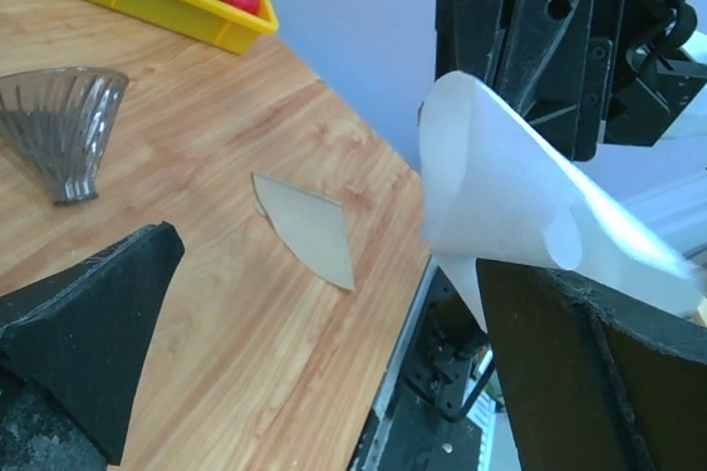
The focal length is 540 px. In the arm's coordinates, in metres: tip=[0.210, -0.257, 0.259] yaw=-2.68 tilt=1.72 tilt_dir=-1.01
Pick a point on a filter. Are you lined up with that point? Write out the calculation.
Filter: pixel (525, 200)
Where the gripper would land if lowered straight down: below the image
Error right in the image ~ 0.020 m
Error up in the image ~ -0.017 m (measured parallel to the ground, though from here the point appears above the landing spot)
Image right, in the arm's axes = (cos(yaw), sin(yaw)) = (cos(-2.68), sin(-2.68)) = (-0.895, -0.445)
Image up, in the arm's axes = (-sin(yaw), cos(yaw)) = (0.445, -0.895)
Move = error right * image right + error up * image up = 0.020 * (-0.895, -0.445) + (-0.017) * (0.445, -0.895) = (-0.025, 0.006) m
New position = tip + move = (0.210, -0.257) + (-0.025, 0.006) = (0.185, -0.251) m
Distance to move = sqrt((-0.025)**2 + 0.006**2) = 0.026 m
Lined up (within 0.02 m)? 0.026 >= 0.02, so no
